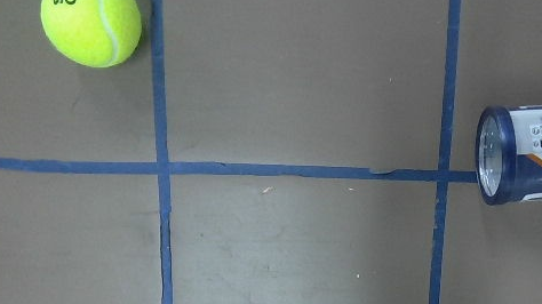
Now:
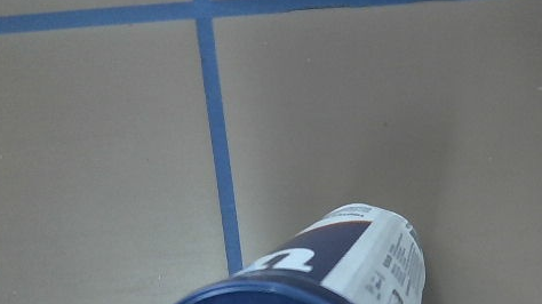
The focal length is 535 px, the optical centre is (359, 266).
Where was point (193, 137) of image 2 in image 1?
out of view
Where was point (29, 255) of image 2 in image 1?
[295, 47]
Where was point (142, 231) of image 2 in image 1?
[387, 39]
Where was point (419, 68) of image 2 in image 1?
out of view
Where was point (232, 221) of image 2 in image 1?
[458, 39]
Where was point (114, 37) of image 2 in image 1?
out of view
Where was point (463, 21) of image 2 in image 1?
out of view
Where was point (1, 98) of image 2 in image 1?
out of view
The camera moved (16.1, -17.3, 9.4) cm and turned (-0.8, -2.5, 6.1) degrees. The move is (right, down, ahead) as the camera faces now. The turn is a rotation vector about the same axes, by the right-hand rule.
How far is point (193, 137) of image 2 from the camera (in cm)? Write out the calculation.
In image 1: out of view, so can't triangulate
Estimated depth ≈ 32.8 cm
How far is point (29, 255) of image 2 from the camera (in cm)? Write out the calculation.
In image 1: (295, 47)
Lens distortion: small
Corrected for the turn = (295, 47) rotated by (0.8, 2.5, -6.1) degrees = (295, 46)
Shift in x = 295 - 29 = 266 px
Pixels from centre = 295 - 359 = -64 px
Depth = (focal length * move right - pixels from centre * move ahead) / shift = (535 * 16.1 - (-64) * 9.4) / 266 = (8613.5 - (-601.6)) / 266 = 9215.1 / 266 = 34.6 cm
